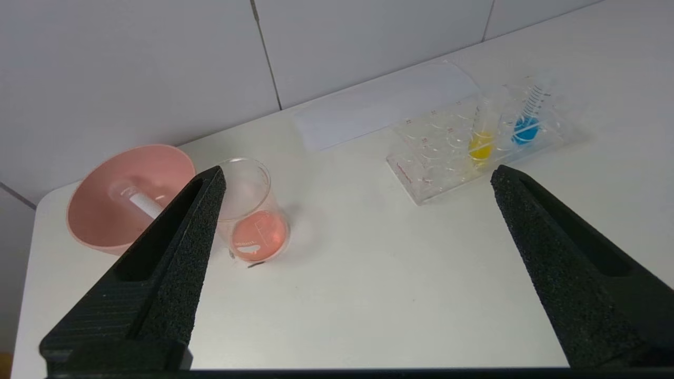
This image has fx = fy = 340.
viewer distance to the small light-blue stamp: Not in view
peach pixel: Peach not visible
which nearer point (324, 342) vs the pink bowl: Point (324, 342)
